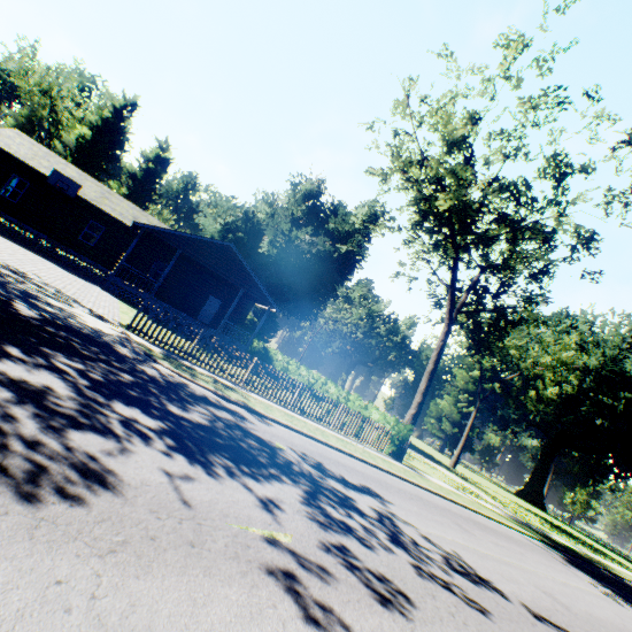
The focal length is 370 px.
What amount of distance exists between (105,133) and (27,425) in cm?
6189

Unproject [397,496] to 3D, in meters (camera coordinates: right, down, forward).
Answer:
(2.32, 5.19, 11.05)

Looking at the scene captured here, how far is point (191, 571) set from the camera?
327 cm

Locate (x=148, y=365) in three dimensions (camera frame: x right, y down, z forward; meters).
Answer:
(-4.35, 1.28, 9.49)

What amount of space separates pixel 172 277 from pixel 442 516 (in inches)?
940

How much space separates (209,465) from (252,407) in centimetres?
583

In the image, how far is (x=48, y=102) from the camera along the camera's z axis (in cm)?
6635

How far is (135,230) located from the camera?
82.7 feet

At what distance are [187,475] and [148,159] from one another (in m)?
66.3

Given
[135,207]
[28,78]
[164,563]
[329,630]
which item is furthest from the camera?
[28,78]

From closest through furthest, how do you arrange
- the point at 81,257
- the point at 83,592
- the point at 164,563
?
the point at 83,592
the point at 164,563
the point at 81,257

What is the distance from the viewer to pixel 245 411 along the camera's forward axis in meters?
10.8

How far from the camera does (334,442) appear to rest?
1360 centimetres

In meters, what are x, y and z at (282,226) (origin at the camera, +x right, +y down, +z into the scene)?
(-3.64, -9.52, 38.37)

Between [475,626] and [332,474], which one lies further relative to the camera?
[332,474]

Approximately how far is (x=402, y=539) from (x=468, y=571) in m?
1.64

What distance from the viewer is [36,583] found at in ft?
7.78

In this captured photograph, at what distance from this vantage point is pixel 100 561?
2.82 m

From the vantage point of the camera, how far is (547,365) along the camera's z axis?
44.6m

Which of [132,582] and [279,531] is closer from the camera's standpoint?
[132,582]

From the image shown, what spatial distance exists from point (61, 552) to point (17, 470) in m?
0.98

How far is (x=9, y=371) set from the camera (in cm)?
484

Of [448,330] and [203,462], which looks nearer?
[203,462]
